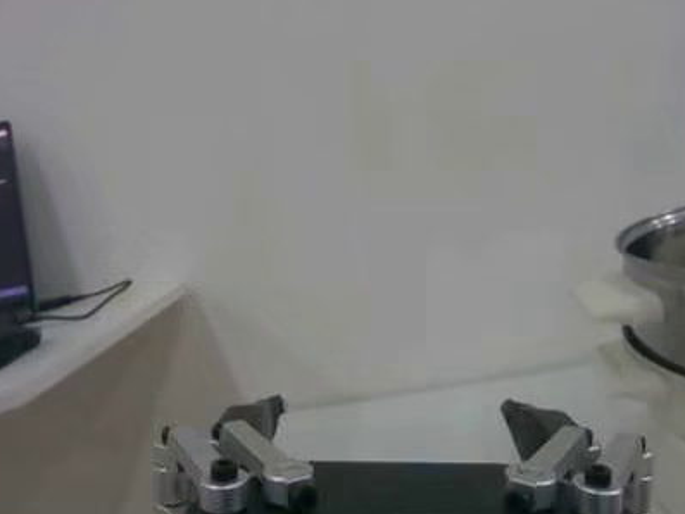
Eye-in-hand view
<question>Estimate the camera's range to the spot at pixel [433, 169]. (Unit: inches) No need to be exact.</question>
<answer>28</answer>
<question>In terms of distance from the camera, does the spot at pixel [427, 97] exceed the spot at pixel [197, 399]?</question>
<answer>no</answer>
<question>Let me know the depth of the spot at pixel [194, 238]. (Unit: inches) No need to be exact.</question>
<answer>30</answer>
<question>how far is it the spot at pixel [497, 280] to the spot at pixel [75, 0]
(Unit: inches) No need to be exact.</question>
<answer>25</answer>
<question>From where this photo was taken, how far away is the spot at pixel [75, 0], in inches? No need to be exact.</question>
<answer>29</answer>
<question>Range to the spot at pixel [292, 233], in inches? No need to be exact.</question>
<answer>29</answer>
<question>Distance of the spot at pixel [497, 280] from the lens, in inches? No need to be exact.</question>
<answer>28</answer>
